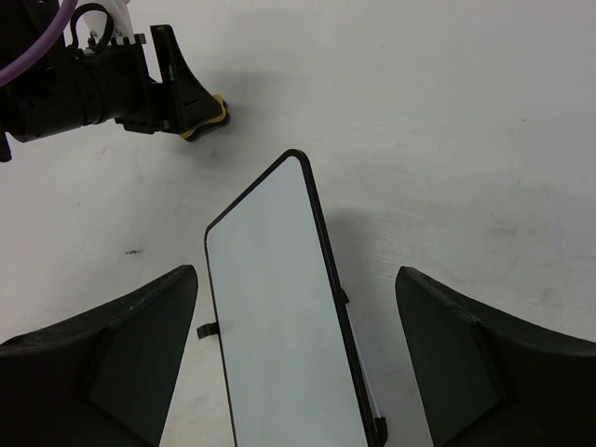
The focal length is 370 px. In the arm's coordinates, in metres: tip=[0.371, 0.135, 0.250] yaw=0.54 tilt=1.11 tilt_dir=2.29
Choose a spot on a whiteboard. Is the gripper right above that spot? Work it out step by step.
Whiteboard: pixel (292, 395)
Where the gripper would land: (340, 281)
Gap right in the picture ≈ -0.048 m
Gap up in the picture ≈ -0.083 m
Picture right, in the arm's axes = (cos(yaw), sin(yaw)) = (cos(0.54), sin(0.54)) = (0.858, 0.514)
Picture up, in the arm's axes = (-sin(yaw), cos(yaw)) = (-0.514, 0.858)
Move = gap right * picture right + gap up * picture up = -0.048 * (0.858, 0.514) + (-0.083) * (-0.514, 0.858) = (0.001, -0.096) m
Goal = tip + move = (0.371, 0.135) + (0.001, -0.096) = (0.372, 0.039) m
Length of the move = sqrt(0.001^2 + (-0.096)^2) = 0.096 m
Lined up (within 0.02 m)? 0.096 >= 0.02, so no
